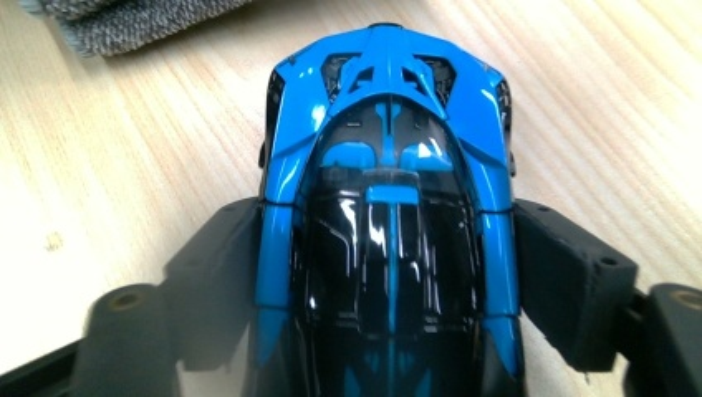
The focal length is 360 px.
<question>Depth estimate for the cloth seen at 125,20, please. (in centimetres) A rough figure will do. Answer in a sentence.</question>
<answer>The depth of the cloth seen at 125,20 is 12 centimetres.</answer>
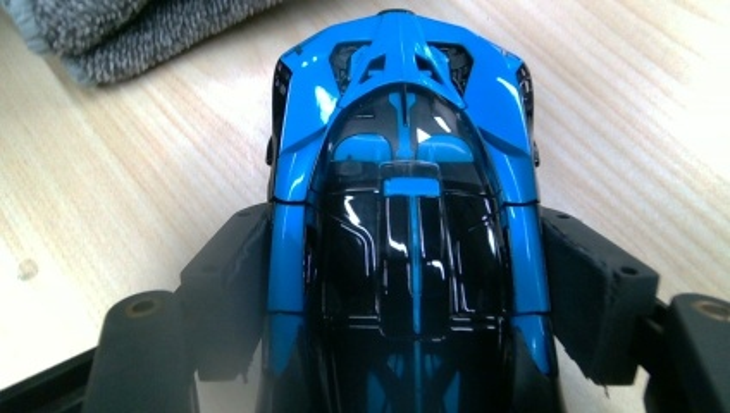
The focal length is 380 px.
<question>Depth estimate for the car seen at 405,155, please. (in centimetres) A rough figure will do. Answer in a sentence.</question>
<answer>The depth of the car seen at 405,155 is 8 centimetres.</answer>
